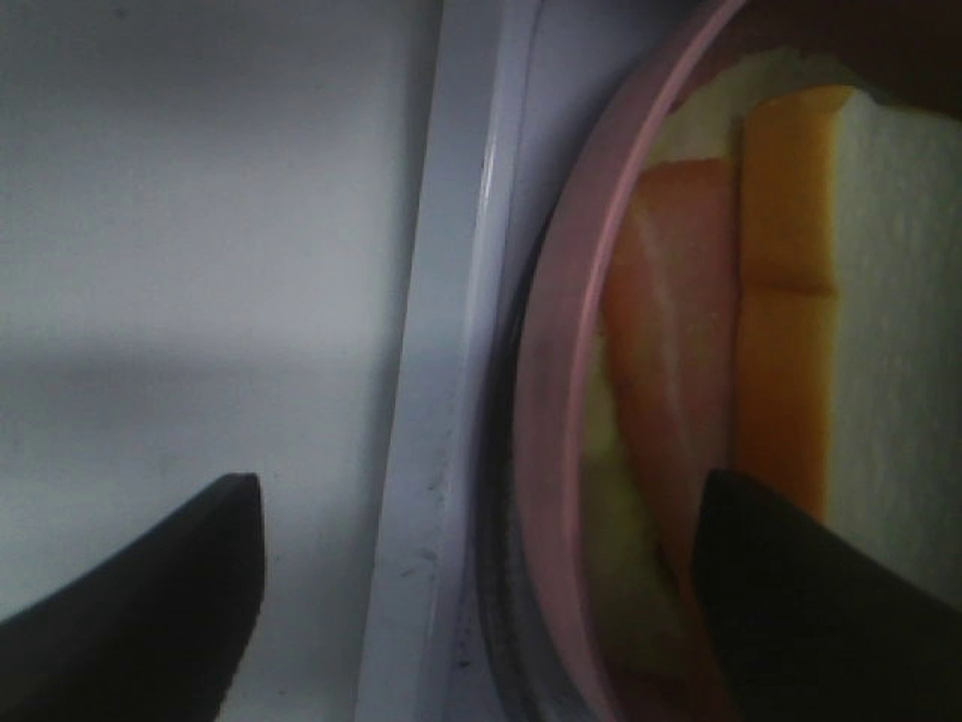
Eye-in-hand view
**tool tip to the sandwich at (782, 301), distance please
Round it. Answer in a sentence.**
The straight-line distance between the gripper tips and the sandwich at (782, 301) is 0.08 m.

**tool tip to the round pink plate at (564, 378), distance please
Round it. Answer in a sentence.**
The straight-line distance between the gripper tips and the round pink plate at (564, 378) is 0.03 m.

